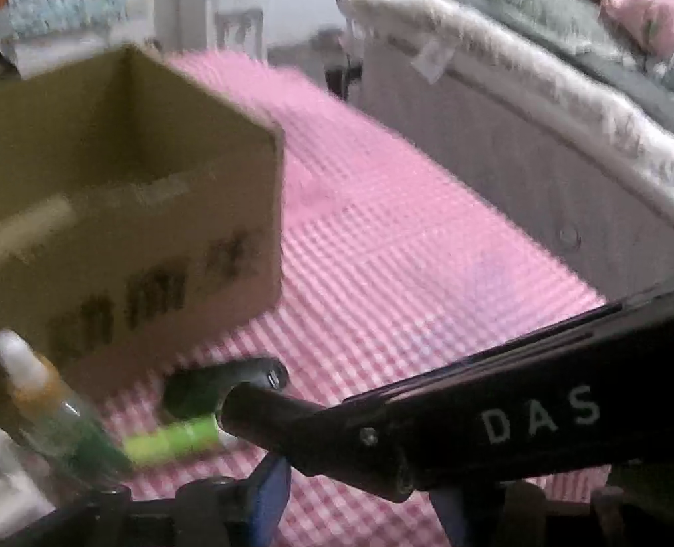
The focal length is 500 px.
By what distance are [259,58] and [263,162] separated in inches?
71.24

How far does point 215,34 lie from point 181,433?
1746mm

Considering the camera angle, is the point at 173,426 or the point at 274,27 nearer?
the point at 173,426

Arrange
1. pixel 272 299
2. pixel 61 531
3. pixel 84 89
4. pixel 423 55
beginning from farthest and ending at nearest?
pixel 423 55 → pixel 84 89 → pixel 272 299 → pixel 61 531

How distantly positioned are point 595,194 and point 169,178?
0.48m

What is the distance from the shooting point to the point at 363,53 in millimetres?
809

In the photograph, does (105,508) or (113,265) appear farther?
(113,265)

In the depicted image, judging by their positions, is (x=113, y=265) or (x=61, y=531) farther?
(x=113, y=265)

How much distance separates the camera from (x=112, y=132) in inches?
14.04

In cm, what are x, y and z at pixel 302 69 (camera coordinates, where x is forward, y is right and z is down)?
(186.4, -14.4, -82.3)

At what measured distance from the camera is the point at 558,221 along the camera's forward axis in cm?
62.0

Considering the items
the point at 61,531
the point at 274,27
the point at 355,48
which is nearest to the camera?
the point at 61,531

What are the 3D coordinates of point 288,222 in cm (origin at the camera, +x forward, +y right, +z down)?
(34.3, -3.3, -3.6)

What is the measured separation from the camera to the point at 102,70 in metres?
0.32

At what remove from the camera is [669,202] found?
446 millimetres

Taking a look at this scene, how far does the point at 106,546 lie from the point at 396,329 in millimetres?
226

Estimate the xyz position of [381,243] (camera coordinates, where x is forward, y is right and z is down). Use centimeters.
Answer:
(33.5, 3.0, -2.1)

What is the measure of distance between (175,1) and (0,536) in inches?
77.37

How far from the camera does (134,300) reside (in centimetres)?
20.3

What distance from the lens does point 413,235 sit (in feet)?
1.13

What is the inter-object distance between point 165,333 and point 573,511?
0.644 feet

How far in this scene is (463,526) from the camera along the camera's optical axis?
9.8cm

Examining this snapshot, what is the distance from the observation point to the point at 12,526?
137 mm
